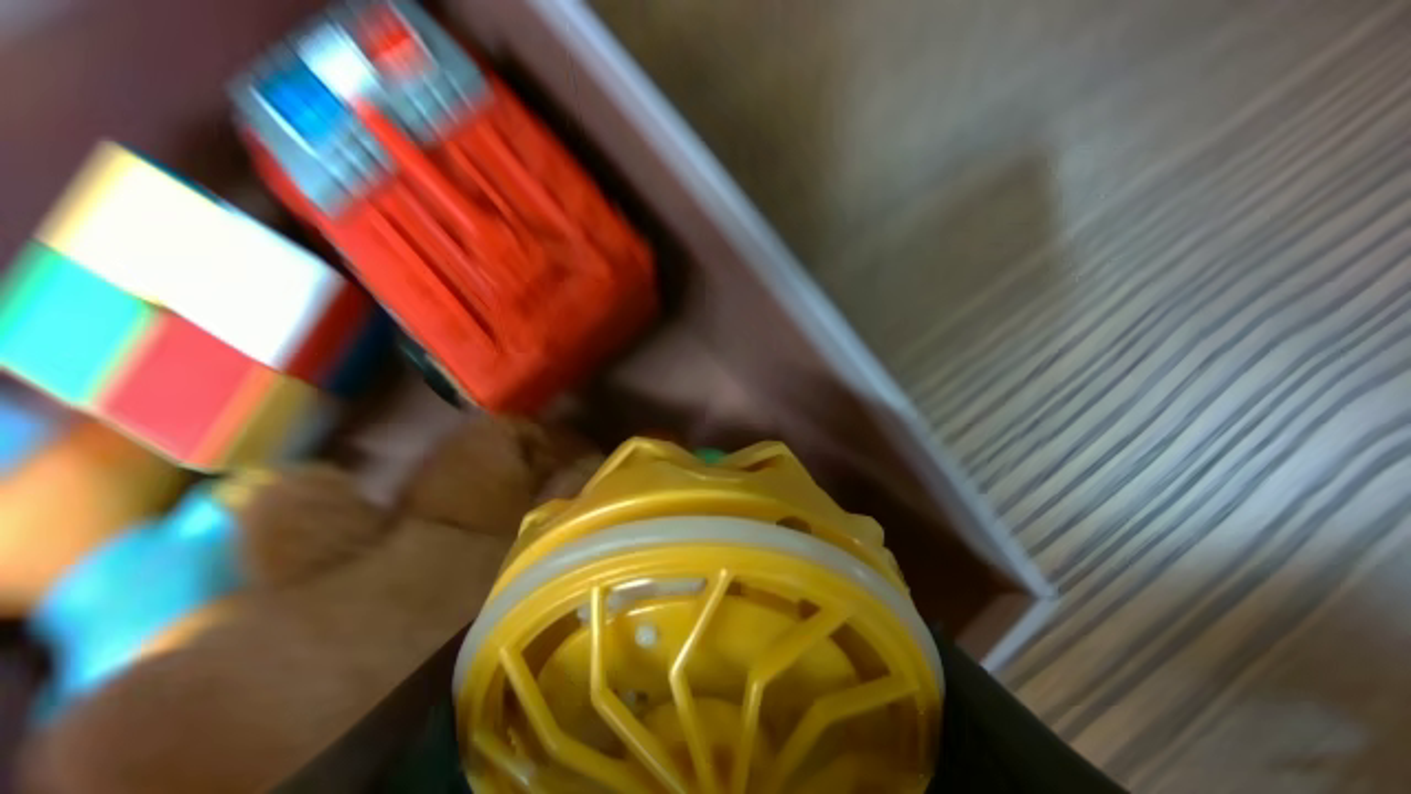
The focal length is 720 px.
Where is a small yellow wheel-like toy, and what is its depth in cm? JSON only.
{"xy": [697, 651], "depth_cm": 7.1}
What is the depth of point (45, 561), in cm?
14.5
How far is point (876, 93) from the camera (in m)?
0.22
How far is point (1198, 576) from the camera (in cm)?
22.3
